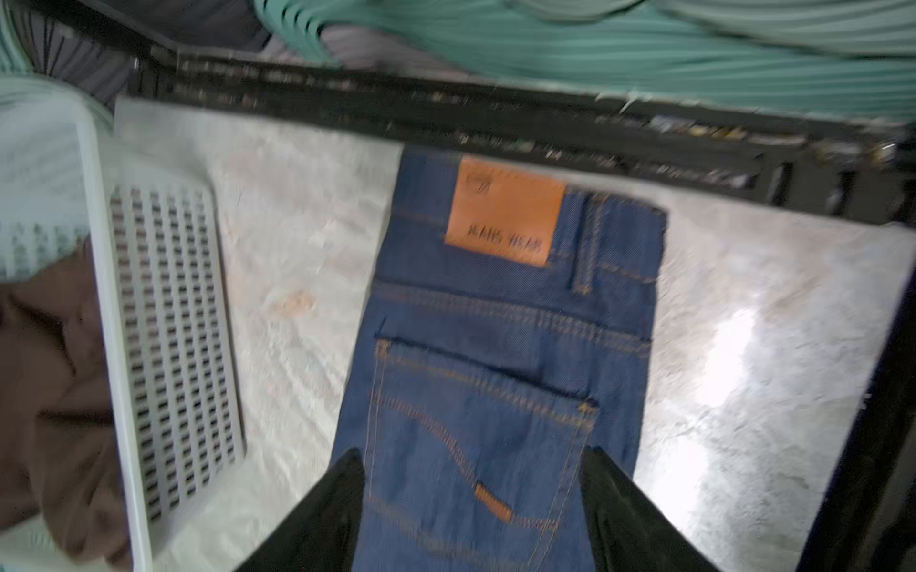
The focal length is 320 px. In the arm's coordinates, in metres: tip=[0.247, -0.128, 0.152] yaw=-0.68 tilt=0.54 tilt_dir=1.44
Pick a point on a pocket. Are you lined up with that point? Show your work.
Pocket: pixel (475, 442)
Going straight down, the gripper lands at: (526, 356)
Gap right in the image ≈ -0.038 m
Gap up in the image ≈ -0.064 m
Image right, in the arm's axes = (cos(yaw), sin(yaw)) = (cos(-0.68), sin(-0.68)) = (0.778, -0.629)
Image up, in the arm's axes = (-sin(yaw), cos(yaw)) = (0.629, 0.778)
Move = gap right × image right + gap up × image up = -0.038 × (0.778, -0.629) + (-0.064) × (0.629, 0.778) = (-0.070, -0.026) m
Target = tip + move = (0.247, -0.128) + (-0.070, -0.026) = (0.177, -0.154) m
Length of the move = √((-0.070)² + (-0.026)²) = 0.075 m
Lined up (within 0.02 m)? 0.075 ≥ 0.02, so no
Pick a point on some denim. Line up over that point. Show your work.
Denim: pixel (501, 370)
Going straight down, the gripper lands at: (526, 356)
Gap right in the image ≈ -0.018 m
Gap up in the image ≈ -0.011 m
Image right, in the arm's axes = (cos(yaw), sin(yaw)) = (cos(-0.68), sin(-0.68)) = (0.778, -0.629)
Image up, in the arm's axes = (-sin(yaw), cos(yaw)) = (0.629, 0.778)
Move = gap right × image right + gap up × image up = -0.018 × (0.778, -0.629) + (-0.011) × (0.629, 0.778) = (-0.021, 0.003) m
Target = tip + move = (0.247, -0.128) + (-0.021, 0.003) = (0.226, -0.125) m
Length of the move = √((-0.021)² + 0.003²) = 0.021 m
Already lined up (within 0.02 m)? 0.021 ≥ 0.02, so no
